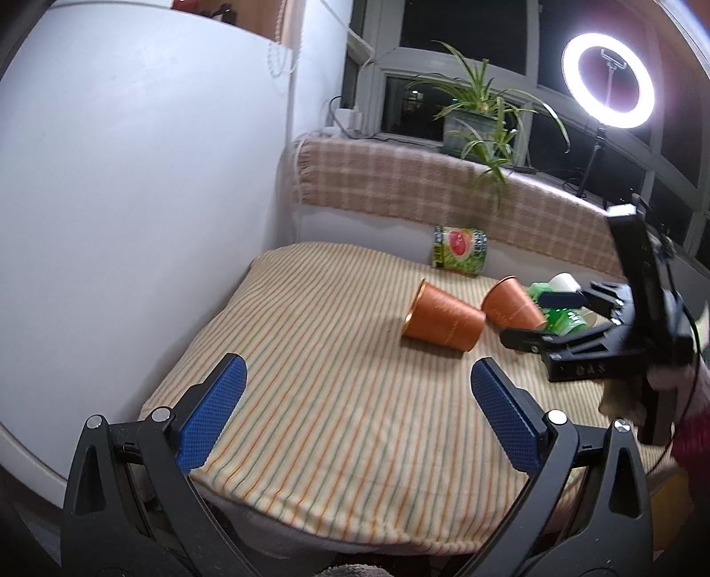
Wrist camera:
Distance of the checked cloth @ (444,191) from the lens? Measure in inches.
18.3 in
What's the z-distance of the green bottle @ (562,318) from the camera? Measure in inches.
11.4 in
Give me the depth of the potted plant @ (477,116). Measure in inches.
18.4 in
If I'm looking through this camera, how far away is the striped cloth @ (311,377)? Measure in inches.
10.0 in
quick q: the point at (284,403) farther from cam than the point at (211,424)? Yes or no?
yes
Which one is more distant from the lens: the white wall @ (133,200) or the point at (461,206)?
the point at (461,206)
